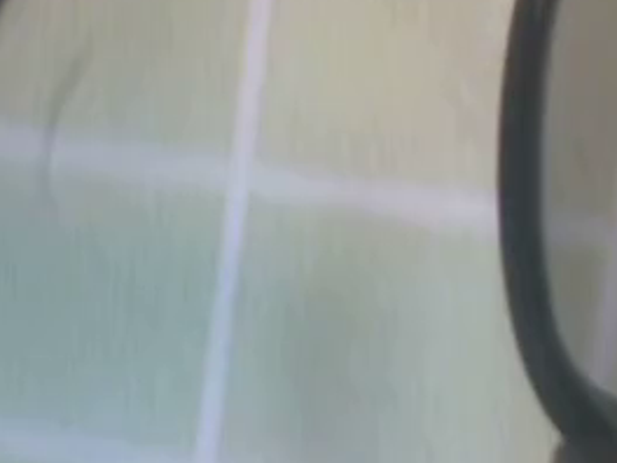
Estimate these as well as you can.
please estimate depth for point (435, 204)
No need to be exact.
roughly 20cm
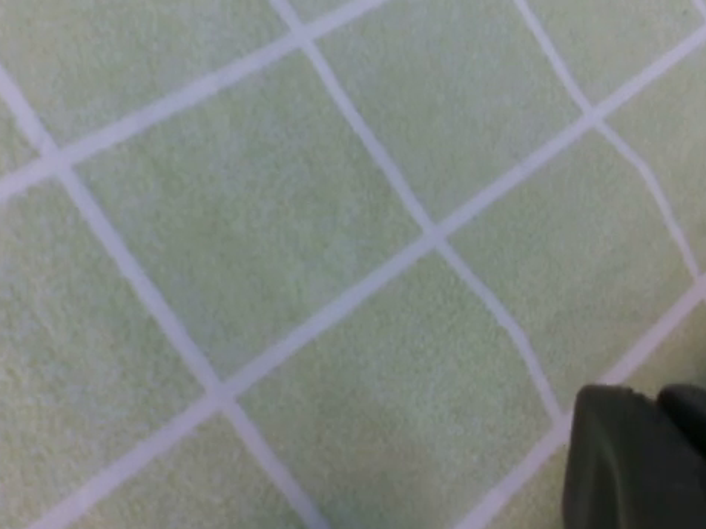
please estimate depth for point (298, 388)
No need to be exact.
roughly 13cm
